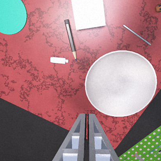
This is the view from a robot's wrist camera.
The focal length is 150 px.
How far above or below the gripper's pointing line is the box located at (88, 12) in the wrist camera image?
up 103 millimetres
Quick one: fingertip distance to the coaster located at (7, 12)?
333 millimetres
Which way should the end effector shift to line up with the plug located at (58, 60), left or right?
left
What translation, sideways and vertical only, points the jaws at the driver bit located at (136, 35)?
right 114 millimetres, up 55 millimetres
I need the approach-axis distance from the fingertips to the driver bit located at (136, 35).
246 millimetres
